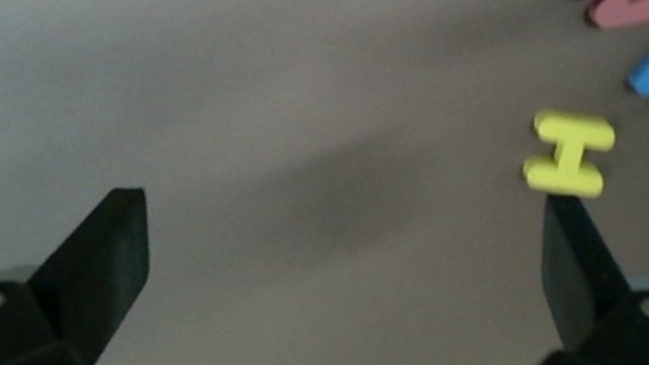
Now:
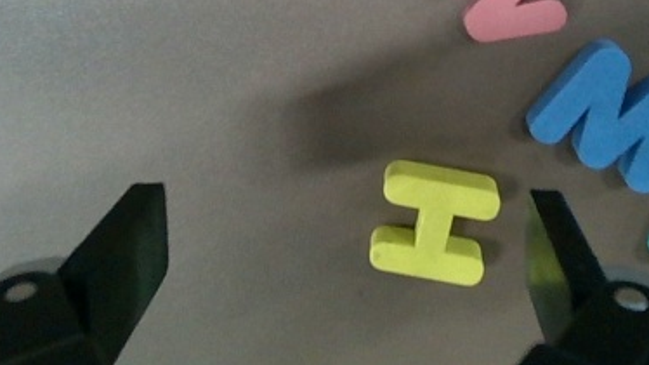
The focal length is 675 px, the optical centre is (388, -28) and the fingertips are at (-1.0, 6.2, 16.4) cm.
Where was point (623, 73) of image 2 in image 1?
out of view
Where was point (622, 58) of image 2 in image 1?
out of view
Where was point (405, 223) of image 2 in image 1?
[547, 154]
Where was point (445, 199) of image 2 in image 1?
[578, 136]
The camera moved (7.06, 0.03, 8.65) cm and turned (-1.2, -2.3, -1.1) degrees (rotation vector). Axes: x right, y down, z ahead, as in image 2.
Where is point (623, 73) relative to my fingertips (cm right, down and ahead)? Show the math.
In image 1: out of view, so can't triangulate
Depth: about 17.2 cm
Right of the camera = (x - centre x) * depth / focal length = (623 - 388) * 17.2 / 675 = 6.0 cm
Down from the camera = (y - centre y) * depth / focal length = (73 - (-28)) * 17.2 / 675 = 2.6 cm
Offset = (right, down, depth) - fingertips = (6.0, 2.6, 17.2) - (-1.0, 6.2, 16.4) = (7.0, -3.6, 0.8) cm
Between the fingers? no
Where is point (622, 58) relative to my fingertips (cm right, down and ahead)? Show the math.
In image 1: out of view, so can't triangulate
Depth: about 17.1 cm
Right of the camera = (x - centre x) * depth / focal length = (622 - 388) * 17.1 / 675 = 5.9 cm
Down from the camera = (y - centre y) * depth / focal length = (58 - (-28)) * 17.1 / 675 = 2.2 cm
Offset = (right, down, depth) - fingertips = (5.9, 2.2, 17.1) - (-1.0, 6.2, 16.4) = (6.9, -4.0, 0.7) cm
Between the fingers? no
